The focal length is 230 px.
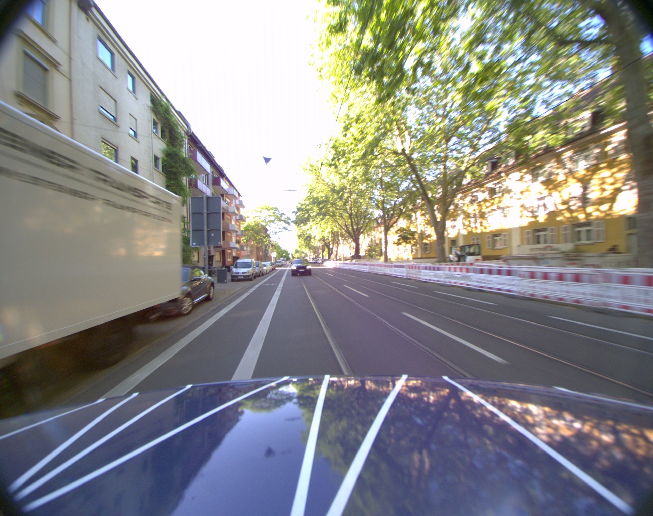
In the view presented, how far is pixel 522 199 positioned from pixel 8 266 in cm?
3103

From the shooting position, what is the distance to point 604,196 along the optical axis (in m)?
16.8

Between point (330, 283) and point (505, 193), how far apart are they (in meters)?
22.6

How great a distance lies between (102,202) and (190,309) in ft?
14.2

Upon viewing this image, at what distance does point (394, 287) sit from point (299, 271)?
36.2 ft

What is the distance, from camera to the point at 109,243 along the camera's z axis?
343cm

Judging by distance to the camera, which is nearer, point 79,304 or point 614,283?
point 79,304

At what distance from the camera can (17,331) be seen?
2.29 metres

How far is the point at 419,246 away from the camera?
4154 cm

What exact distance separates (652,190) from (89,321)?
14.1 m

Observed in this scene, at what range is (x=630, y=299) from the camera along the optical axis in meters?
6.54

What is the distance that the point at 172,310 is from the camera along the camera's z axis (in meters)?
5.39

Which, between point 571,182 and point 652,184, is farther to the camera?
point 571,182

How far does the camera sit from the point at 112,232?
3.49 meters

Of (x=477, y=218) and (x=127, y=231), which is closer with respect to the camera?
(x=127, y=231)

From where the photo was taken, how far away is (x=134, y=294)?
13.0ft

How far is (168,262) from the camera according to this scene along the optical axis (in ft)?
16.6

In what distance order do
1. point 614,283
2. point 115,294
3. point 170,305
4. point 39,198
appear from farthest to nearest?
point 614,283, point 170,305, point 115,294, point 39,198

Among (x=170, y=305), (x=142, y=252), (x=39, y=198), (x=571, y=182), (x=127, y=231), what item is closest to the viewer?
(x=39, y=198)

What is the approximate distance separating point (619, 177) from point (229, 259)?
4130 cm

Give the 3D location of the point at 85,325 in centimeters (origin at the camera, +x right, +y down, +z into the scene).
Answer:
(-321, 87, 304)

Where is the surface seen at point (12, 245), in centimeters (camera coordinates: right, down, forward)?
(-308, -15, 224)

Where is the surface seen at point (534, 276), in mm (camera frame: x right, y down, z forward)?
(6851, 539, 7589)
